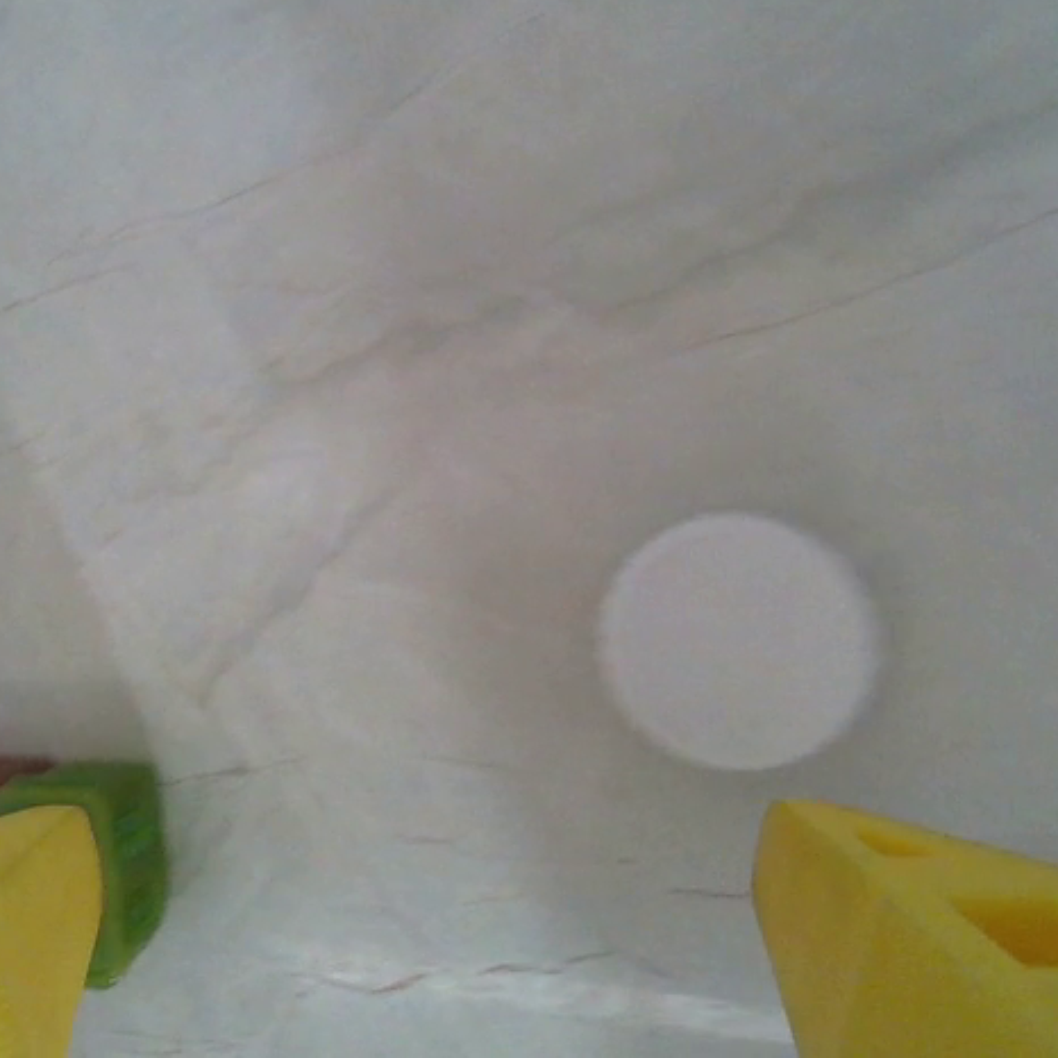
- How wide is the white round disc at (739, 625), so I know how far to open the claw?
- 5 centimetres
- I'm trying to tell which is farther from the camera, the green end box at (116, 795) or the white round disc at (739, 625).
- the green end box
